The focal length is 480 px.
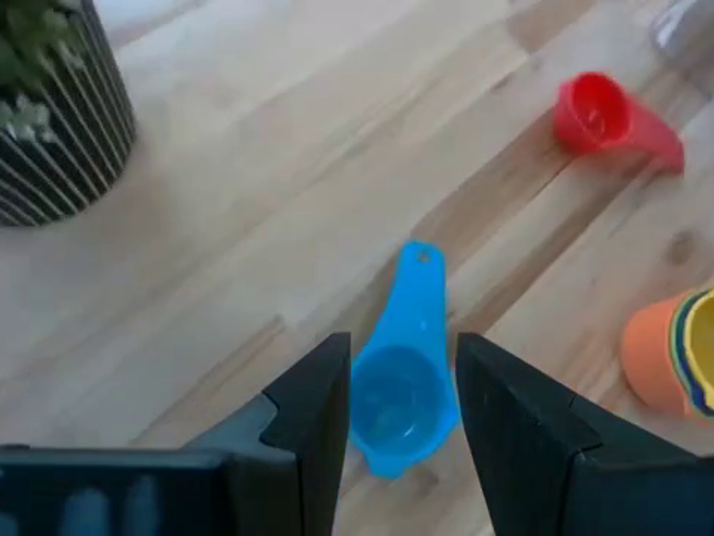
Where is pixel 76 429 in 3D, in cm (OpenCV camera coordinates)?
(-15.7, 9.0, 27.0)

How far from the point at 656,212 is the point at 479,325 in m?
0.186

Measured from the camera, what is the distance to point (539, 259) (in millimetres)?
351

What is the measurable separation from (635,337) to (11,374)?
0.391 meters

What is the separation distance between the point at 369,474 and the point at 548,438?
24.9 centimetres

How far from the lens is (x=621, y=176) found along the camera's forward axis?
384 mm

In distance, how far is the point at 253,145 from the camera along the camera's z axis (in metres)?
0.334

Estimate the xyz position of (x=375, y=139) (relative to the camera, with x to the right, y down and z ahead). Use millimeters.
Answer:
(14, -94, 352)

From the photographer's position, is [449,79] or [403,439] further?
[449,79]

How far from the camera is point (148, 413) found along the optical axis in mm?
279

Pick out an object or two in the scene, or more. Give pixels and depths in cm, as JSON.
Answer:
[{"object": "teal cup", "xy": [399, 395], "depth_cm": 29.4}]

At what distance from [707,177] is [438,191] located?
0.245m

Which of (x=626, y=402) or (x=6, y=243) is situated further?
(x=626, y=402)

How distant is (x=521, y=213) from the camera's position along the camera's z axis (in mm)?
358

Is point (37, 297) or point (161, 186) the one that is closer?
point (37, 297)

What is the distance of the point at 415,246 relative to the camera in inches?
12.35

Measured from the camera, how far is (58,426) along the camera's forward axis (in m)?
0.268

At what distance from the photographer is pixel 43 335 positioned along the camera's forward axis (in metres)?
0.279
